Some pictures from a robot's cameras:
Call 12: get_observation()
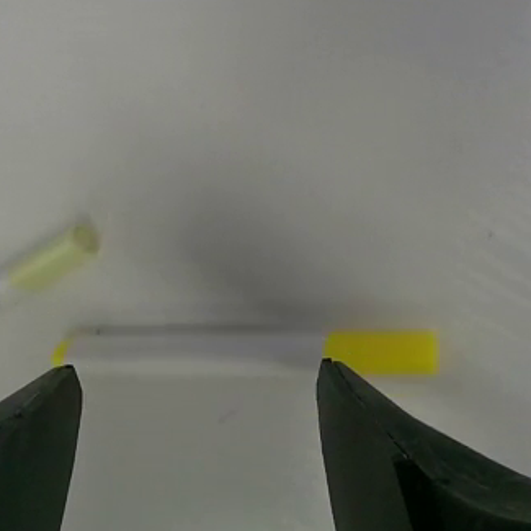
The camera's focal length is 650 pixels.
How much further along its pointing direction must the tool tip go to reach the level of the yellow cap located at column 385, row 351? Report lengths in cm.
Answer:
2.1
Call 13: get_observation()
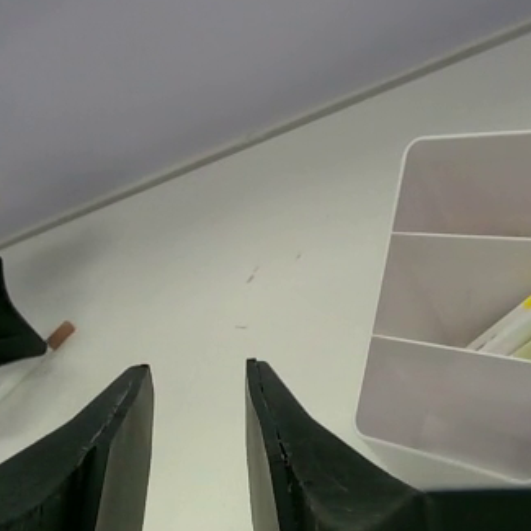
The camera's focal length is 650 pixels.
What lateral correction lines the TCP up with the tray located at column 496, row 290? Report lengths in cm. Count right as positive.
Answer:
14.5
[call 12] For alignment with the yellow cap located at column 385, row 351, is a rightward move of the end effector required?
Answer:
Yes
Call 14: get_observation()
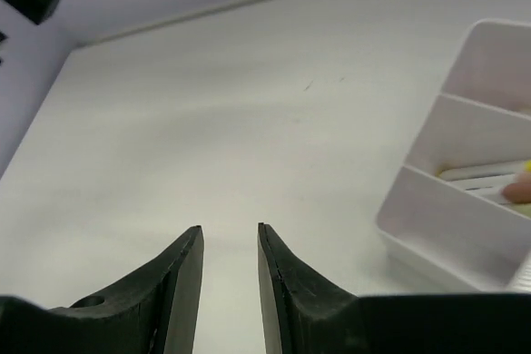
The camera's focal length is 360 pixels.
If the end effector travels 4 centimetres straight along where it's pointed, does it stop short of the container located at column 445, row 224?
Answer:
Yes
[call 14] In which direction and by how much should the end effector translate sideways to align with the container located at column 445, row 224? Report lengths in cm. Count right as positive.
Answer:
16.3
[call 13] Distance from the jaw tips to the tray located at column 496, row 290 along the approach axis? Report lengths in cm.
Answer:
12.8
